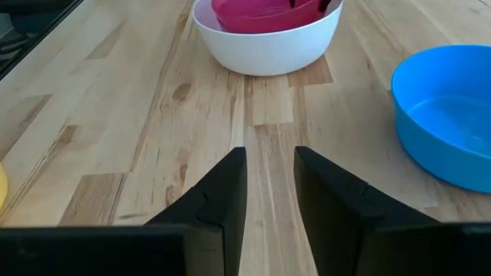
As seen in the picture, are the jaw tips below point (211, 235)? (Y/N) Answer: N
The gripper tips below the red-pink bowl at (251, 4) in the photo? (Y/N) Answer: Y
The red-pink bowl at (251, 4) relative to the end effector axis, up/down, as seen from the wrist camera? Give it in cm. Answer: 3.9 centimetres up
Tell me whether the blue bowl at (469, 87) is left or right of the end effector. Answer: Right
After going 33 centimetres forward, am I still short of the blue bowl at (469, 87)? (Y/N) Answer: N
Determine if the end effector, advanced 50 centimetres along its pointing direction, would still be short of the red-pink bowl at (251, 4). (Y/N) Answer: N
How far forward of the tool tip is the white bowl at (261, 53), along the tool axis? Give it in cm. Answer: 19.6 centimetres
